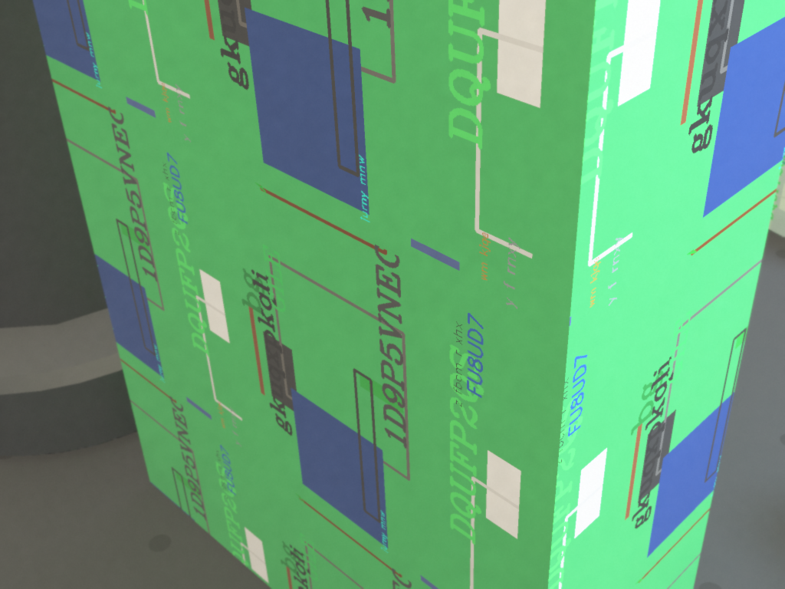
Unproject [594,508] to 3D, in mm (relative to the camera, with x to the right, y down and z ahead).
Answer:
(38, 41, 194)

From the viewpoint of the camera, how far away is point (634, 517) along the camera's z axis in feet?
0.696

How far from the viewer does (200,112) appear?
208mm

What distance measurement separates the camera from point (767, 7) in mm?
163

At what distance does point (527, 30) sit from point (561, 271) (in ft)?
0.120

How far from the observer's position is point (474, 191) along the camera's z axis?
6.27 inches

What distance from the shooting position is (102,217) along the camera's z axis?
26.7cm

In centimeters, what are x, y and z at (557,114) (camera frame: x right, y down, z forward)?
(2.3, -2.5, 14.0)

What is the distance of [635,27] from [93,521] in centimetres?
24.8

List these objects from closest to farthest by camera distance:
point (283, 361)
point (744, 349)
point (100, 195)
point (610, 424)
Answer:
point (610, 424) < point (283, 361) < point (100, 195) < point (744, 349)

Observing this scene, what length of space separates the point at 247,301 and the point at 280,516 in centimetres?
6.9

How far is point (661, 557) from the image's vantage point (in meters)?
0.236

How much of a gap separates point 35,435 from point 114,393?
30mm

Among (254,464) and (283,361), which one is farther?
(254,464)

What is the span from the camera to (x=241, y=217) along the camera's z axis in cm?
21.5

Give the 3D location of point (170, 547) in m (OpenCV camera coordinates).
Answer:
(-0.068, 0.077, 0.312)

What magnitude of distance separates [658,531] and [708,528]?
9.3 centimetres

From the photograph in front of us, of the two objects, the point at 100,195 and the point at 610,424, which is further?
the point at 100,195

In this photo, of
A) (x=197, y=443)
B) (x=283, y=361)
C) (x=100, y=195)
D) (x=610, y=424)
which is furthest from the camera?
(x=197, y=443)

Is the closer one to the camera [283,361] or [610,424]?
[610,424]

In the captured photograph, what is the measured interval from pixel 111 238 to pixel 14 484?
114mm

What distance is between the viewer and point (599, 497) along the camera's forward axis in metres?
0.194

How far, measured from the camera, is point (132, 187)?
0.247m
